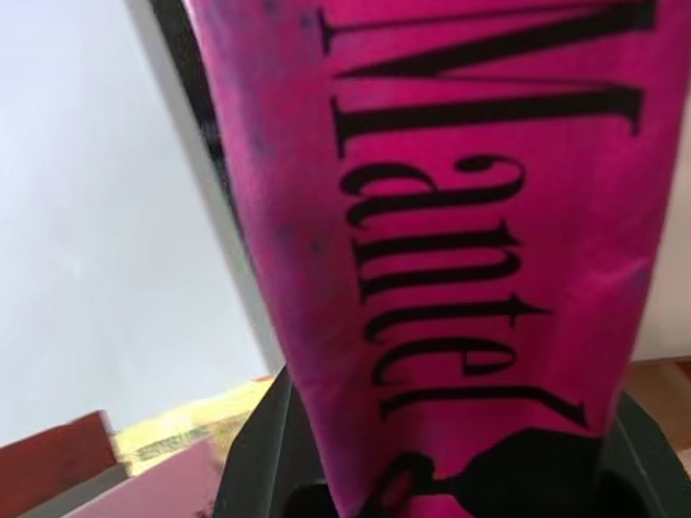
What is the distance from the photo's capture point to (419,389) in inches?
2.23

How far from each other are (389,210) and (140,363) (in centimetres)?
70.3

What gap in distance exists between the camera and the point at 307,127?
0.049 meters

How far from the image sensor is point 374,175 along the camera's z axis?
0.051m

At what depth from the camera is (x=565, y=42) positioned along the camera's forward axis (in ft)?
0.148

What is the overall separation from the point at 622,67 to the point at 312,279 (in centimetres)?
3.1

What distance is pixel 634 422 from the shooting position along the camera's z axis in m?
0.067

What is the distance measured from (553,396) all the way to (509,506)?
0.013 m

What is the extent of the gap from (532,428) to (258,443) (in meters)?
0.030

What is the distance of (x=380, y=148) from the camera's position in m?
0.050

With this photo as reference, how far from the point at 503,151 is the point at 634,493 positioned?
3.9cm

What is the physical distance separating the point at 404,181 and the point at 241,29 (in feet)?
0.058

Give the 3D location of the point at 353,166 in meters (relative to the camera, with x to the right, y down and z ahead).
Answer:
(0.001, -0.008, 0.051)

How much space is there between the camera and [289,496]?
0.061 m

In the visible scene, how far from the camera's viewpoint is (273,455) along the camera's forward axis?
6.5cm

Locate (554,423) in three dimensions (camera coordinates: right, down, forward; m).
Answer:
(0.020, 0.016, 0.056)

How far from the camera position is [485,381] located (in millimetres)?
56

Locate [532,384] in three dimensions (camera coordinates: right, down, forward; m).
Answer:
(0.018, 0.012, 0.056)
